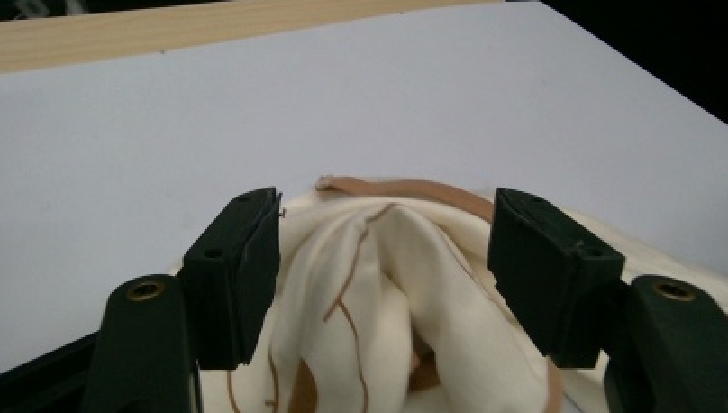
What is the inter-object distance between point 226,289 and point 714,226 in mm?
311

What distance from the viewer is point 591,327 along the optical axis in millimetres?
75

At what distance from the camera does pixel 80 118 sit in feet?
0.703

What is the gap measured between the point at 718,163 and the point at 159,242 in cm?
38.7

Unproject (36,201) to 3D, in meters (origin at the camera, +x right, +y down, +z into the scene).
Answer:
(-0.153, -0.003, 0.179)

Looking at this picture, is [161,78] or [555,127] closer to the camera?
[161,78]

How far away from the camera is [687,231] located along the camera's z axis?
0.806ft

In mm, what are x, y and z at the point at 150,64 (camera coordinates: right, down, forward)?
(-139, -93, 253)

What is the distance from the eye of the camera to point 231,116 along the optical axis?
0.236 m

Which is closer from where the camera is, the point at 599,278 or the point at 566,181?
the point at 599,278

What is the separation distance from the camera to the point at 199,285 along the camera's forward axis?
0.231 ft

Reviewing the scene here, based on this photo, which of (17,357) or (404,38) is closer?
(17,357)

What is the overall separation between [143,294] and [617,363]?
8.4 centimetres

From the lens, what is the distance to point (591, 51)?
1.237 feet

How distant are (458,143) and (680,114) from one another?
0.226 m

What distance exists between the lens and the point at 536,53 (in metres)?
0.352

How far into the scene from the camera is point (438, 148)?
0.251m
